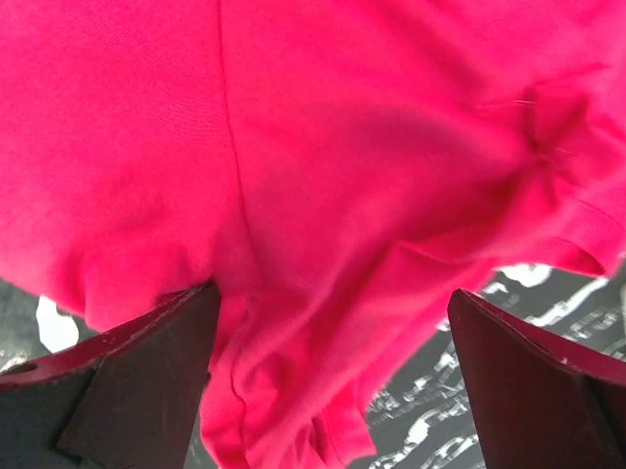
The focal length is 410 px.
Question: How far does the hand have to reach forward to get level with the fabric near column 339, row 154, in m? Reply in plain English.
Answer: The along-axis distance from the fingertips to the fabric near column 339, row 154 works out to 0.023 m.

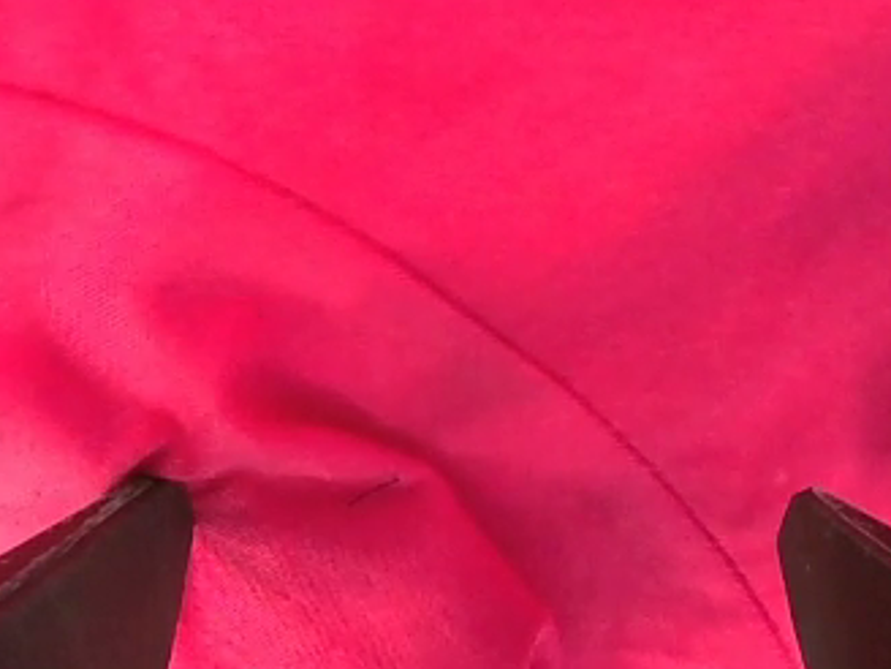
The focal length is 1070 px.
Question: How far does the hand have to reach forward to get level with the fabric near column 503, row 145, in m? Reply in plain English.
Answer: The along-axis distance from the fingertips to the fabric near column 503, row 145 works out to 0.024 m.

